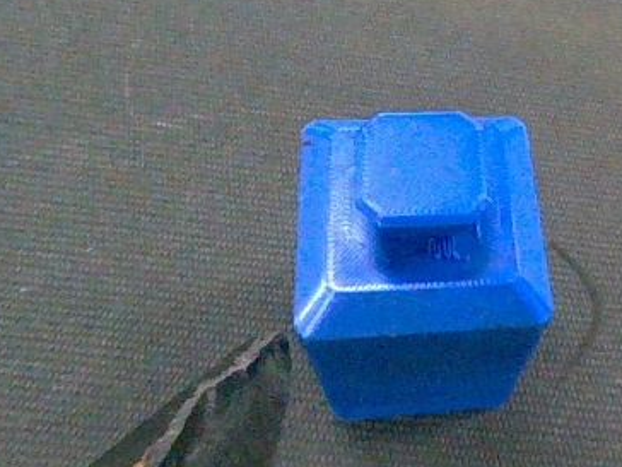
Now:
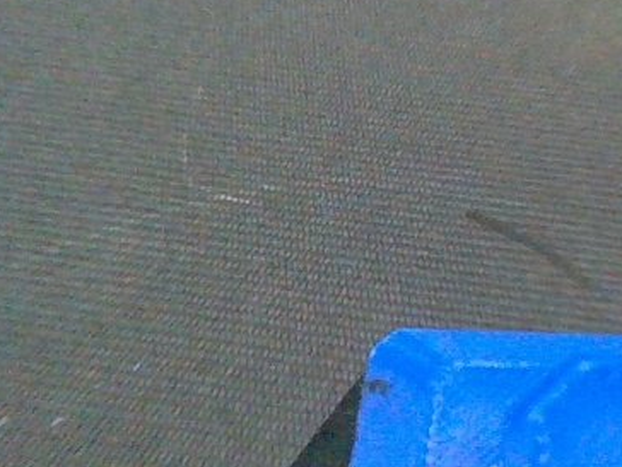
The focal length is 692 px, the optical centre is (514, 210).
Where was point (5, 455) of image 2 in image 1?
out of view
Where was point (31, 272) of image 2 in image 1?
[1, 177]
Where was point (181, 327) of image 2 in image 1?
[129, 217]
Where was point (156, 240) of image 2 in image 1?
[106, 154]
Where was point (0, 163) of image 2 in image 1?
out of view
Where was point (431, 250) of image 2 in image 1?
hidden
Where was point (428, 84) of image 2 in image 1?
[331, 40]
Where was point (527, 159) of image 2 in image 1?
[409, 98]
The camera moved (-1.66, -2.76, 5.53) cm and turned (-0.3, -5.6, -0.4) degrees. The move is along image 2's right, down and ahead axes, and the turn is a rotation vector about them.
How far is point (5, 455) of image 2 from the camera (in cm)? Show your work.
Match in image 1: out of view, so can't triangulate
Estimated depth ≈ 14.6 cm
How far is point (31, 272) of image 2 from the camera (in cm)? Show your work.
Match in image 1: (1, 177)
Lens distortion: small
Without the rotation = (1, 177) rotated by (0.3, 5.6, 0.4) degrees = (99, 172)
Disparity in y = 172 - 272 = -100 px
Pixels from centre = 172 - 210 = -38 px
Depth = (focal length · move down - pixels from centre · move ahead) / disparity = (692 · (-2.76) - (-38) · 5.53) / (-100) = (-1909.92 - (-210.14)) / (-100) = -1699.78 / (-100) = 17.0 cm
